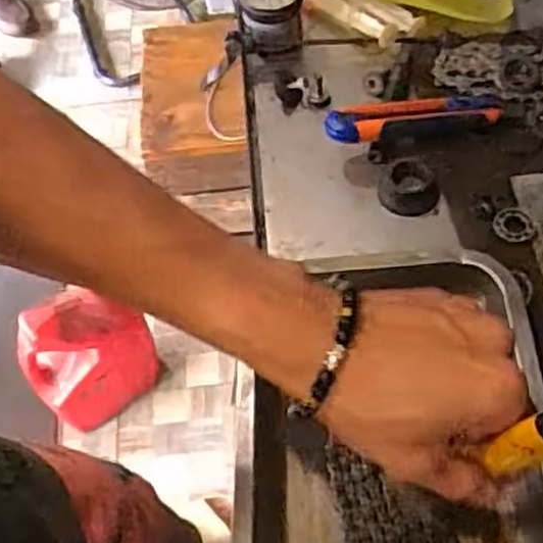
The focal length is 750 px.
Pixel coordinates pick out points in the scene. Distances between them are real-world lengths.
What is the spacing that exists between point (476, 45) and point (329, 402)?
45.2 cm

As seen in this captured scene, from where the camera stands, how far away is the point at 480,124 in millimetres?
605

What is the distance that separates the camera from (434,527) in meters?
0.433

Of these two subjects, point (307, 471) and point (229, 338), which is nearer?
point (229, 338)

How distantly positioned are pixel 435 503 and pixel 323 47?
1.384 ft

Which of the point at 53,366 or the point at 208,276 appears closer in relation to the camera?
the point at 208,276

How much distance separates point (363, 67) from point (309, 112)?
71 millimetres

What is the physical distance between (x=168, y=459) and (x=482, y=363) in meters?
1.198

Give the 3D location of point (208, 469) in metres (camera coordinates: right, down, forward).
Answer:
(-0.117, 0.369, 1.407)

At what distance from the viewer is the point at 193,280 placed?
321mm

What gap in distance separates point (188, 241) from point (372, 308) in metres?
0.088

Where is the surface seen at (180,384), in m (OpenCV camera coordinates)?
(-0.184, 0.229, 1.532)

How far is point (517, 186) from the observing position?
584mm

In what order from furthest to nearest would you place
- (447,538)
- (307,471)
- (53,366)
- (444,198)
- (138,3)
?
(138,3)
(53,366)
(444,198)
(307,471)
(447,538)

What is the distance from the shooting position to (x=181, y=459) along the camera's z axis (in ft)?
4.714

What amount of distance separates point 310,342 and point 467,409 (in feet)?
0.237

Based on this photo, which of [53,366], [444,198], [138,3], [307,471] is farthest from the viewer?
[138,3]

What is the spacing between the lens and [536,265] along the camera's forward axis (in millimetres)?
540

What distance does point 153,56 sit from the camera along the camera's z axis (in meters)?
1.438

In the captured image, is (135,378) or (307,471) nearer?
(307,471)

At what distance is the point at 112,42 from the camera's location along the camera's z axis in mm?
2127

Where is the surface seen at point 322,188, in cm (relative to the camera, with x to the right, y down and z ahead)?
(4.1, -6.8, 61.6)

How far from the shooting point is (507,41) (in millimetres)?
657
